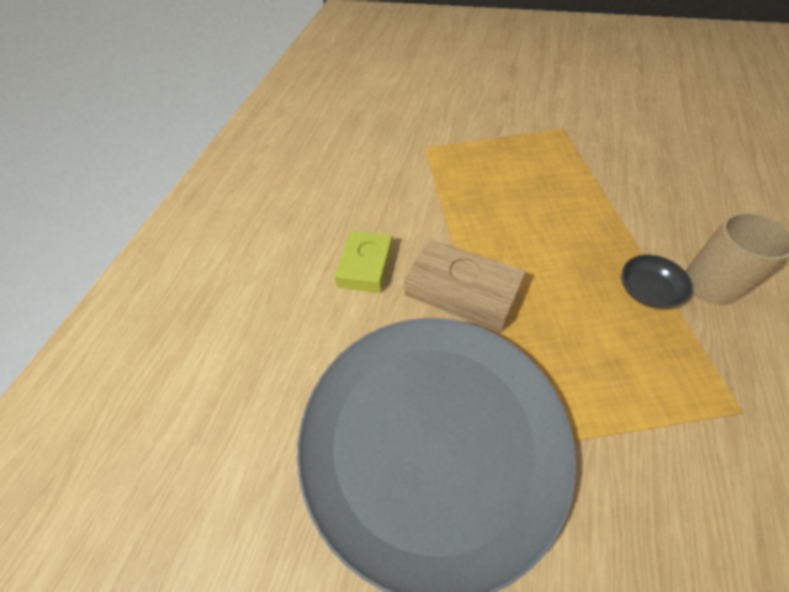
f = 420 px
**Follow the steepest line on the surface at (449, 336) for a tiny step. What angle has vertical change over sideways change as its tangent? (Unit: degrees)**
28

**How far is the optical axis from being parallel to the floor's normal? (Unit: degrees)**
35

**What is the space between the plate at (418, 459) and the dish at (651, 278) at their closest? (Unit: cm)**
13.2

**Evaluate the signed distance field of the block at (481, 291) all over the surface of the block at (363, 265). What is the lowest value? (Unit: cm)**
2.6

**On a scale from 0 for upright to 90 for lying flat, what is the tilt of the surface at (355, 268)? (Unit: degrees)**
90

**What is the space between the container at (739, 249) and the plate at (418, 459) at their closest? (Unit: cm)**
19.6

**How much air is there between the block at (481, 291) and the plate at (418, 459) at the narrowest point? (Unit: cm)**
1.2

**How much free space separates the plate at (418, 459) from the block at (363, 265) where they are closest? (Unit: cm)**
5.2

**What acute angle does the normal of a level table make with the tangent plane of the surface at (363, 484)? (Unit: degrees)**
90

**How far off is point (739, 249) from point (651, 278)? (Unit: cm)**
8.1

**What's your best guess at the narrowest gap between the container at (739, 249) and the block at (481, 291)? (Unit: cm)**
16.8

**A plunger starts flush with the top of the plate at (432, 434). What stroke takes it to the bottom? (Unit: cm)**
1.5

